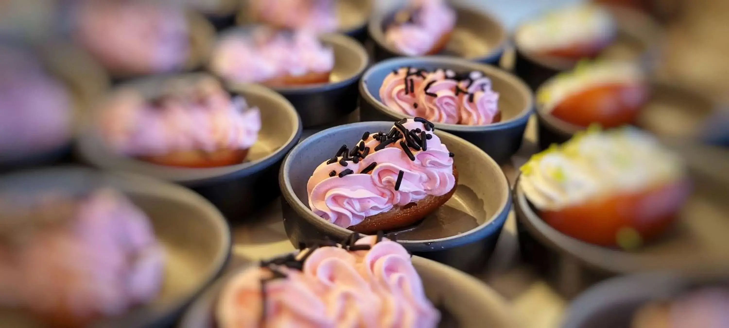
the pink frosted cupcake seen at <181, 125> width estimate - 3.7 cm
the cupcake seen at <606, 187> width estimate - 4.8 cm
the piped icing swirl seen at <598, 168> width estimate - 2.9 cm
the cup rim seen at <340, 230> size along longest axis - 9.0 cm
